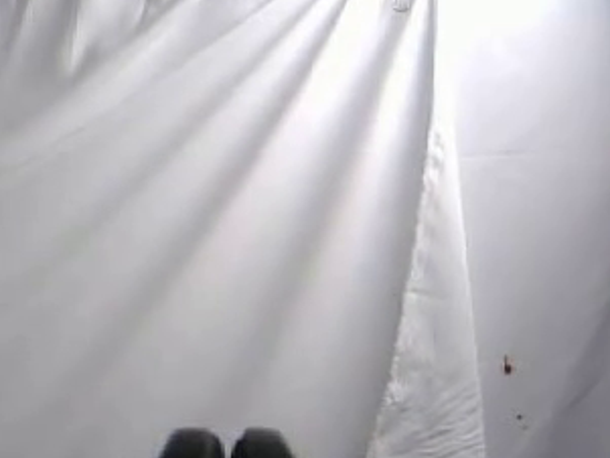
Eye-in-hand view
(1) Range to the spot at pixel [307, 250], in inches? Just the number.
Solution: 48.5
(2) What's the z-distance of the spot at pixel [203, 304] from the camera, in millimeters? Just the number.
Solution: 1226
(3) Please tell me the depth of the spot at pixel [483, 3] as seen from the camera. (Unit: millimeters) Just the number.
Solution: 1272
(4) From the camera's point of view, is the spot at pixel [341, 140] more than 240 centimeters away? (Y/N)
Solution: N
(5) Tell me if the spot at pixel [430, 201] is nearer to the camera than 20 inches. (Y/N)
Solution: N
